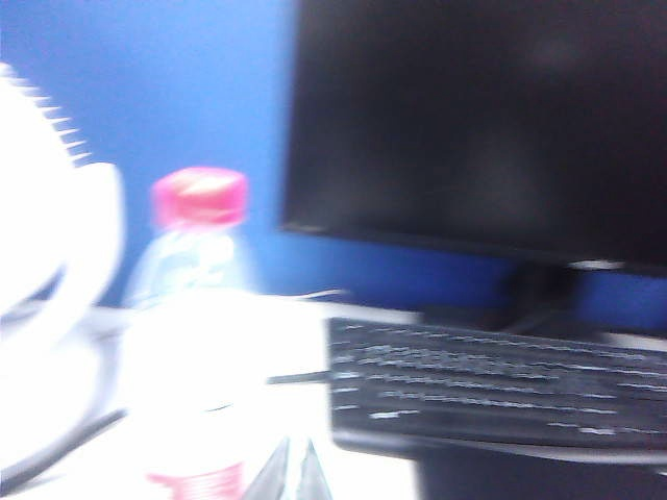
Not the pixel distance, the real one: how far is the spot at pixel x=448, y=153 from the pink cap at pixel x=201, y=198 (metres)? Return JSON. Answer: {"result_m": 0.257}
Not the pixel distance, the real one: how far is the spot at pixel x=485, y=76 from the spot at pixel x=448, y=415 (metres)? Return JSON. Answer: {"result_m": 0.271}
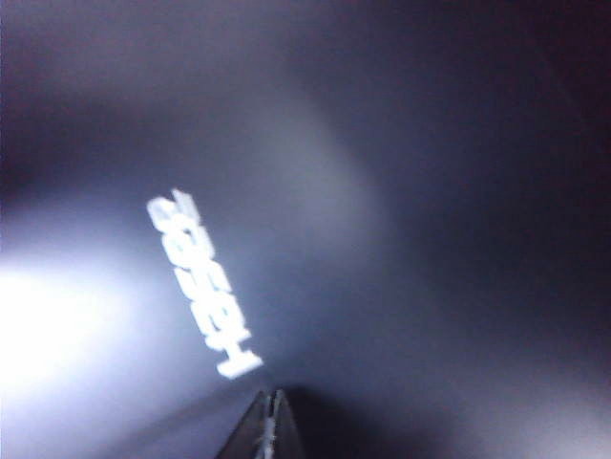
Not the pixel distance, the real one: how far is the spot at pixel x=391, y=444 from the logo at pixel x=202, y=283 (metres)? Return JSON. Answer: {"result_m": 0.064}
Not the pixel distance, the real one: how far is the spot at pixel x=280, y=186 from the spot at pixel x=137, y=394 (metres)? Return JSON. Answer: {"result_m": 0.067}
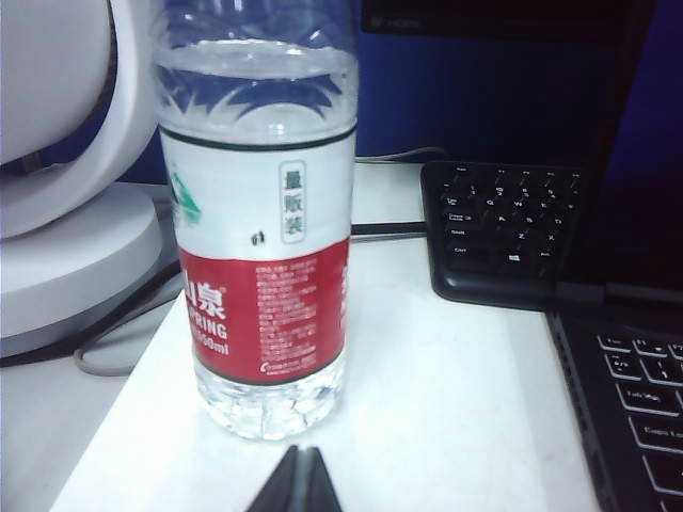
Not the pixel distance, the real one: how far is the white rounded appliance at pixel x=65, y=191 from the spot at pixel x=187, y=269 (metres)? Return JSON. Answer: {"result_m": 0.211}
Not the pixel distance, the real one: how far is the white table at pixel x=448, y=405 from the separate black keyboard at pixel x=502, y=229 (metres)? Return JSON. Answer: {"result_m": 0.136}
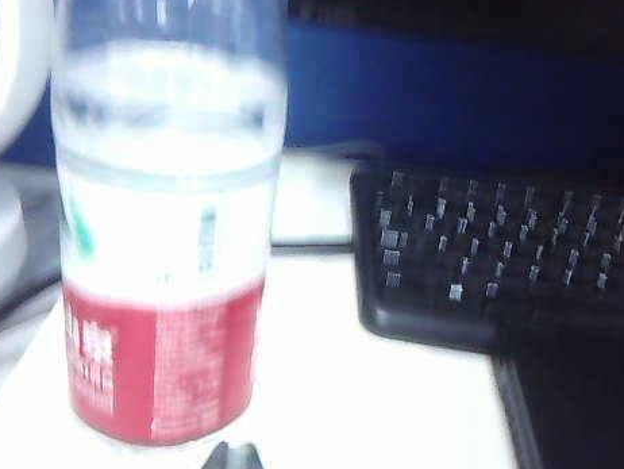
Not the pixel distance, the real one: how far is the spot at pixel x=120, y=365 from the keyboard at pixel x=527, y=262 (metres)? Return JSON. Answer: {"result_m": 0.241}
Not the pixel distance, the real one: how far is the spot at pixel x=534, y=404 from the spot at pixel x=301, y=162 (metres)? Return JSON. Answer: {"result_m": 0.298}
